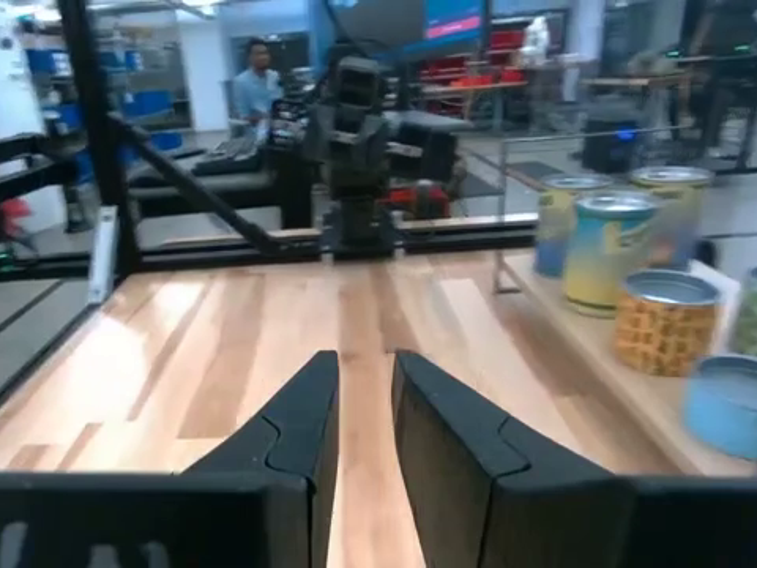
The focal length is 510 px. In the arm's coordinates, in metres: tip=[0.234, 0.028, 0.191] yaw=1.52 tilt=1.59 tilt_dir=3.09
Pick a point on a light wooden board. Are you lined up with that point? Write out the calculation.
Light wooden board: at (650, 395)
Going straight down, the gripper lands: below the image
Gap right in the image ≈ 0.203 m
Gap up in the image ≈ 0.206 m
Image right, in the arm's axes = (cos(yaw), sin(yaw)) = (cos(1.52), sin(1.52)) = (0.051, 0.999)
Image up, in the arm's axes = (-sin(yaw), cos(yaw)) = (-0.999, 0.051)
Move = gap right · image right + gap up · image up = 0.203 · (0.051, 0.999) + 0.206 · (-0.999, 0.051) = (-0.195, 0.213) m
New position = tip + move = (0.234, 0.028) + (-0.195, 0.213) = (0.039, 0.241) m
Length of the move = √((-0.195)² + 0.213²) = 0.289 m
Lined up (within 0.02 m)? 0.289 ≥ 0.02, so no
